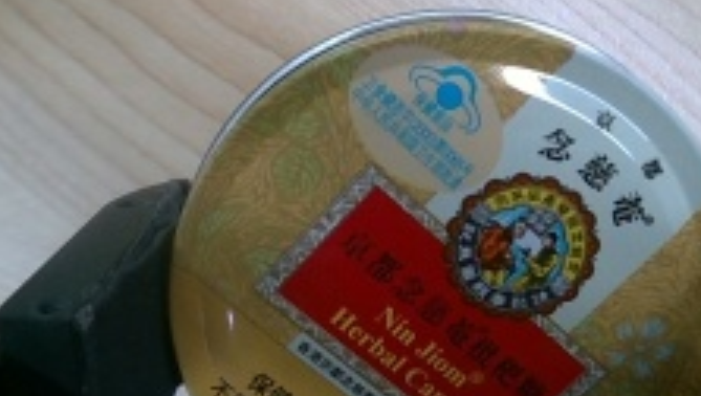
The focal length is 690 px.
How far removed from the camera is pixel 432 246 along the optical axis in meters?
0.08

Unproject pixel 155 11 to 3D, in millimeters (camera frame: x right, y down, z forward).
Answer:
(-47, -46, 168)

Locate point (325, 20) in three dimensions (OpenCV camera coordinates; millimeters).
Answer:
(-6, -43, 165)

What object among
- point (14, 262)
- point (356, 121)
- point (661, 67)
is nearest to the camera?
point (356, 121)

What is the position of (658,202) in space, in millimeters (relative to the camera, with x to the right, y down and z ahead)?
(36, 1, 77)

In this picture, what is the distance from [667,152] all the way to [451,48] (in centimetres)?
2.8

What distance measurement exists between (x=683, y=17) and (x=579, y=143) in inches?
4.19

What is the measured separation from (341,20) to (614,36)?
2.60 inches

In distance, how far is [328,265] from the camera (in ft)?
0.26

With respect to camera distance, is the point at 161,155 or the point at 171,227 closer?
the point at 171,227

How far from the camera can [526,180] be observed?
0.08 meters

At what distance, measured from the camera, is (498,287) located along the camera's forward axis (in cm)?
7.9

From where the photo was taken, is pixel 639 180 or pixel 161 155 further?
pixel 161 155

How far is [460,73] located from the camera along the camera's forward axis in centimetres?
7.4

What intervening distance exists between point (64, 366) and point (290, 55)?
0.370 feet

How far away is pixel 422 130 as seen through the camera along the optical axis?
7.5cm

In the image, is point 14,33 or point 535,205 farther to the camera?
point 14,33

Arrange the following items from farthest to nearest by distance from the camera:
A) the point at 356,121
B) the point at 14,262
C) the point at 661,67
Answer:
the point at 14,262 > the point at 661,67 > the point at 356,121

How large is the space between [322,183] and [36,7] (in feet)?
0.41

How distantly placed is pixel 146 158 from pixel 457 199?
0.12 m

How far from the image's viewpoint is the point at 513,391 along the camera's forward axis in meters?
0.08

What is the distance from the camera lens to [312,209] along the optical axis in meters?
0.08

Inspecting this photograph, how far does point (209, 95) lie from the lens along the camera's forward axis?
17.0 centimetres
